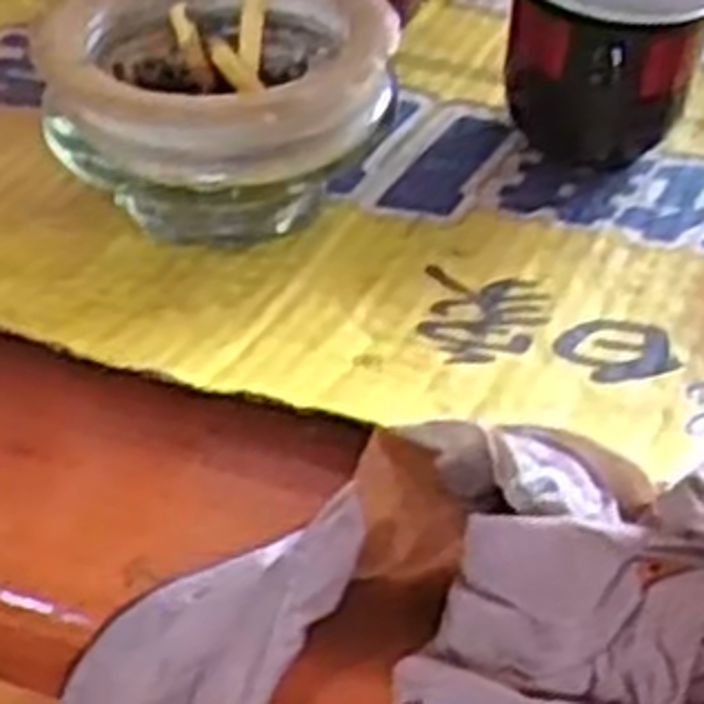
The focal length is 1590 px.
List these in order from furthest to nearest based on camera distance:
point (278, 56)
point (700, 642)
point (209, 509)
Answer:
point (278, 56), point (209, 509), point (700, 642)

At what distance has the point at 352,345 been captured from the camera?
45.7 cm

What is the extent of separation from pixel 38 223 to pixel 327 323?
4.25 inches

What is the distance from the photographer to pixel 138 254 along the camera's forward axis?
49.6 cm

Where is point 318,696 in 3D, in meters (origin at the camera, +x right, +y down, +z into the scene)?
(-0.008, 0.078, 0.358)

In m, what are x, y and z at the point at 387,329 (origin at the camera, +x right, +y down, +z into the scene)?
(0.010, -0.006, 0.469)

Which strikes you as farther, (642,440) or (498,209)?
(498,209)

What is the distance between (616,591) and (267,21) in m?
0.278

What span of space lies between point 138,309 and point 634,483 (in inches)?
6.71

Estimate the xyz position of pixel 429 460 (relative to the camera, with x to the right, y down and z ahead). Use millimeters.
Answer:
(17, 24, 354)

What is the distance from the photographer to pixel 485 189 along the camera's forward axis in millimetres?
540

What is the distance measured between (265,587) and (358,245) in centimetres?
18.2

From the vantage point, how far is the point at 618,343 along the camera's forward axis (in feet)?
1.554

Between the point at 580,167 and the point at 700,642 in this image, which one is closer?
the point at 700,642

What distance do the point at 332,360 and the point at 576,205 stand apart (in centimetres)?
13.1

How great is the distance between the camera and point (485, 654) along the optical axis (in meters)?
0.327

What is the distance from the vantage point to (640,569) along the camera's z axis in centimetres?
31.6

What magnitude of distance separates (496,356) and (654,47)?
12.4cm

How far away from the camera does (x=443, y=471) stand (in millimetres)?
355

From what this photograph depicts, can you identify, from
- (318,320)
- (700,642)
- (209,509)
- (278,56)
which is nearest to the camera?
(700,642)

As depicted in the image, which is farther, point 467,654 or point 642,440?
point 642,440

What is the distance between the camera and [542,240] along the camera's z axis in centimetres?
51.9

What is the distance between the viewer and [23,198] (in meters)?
0.522
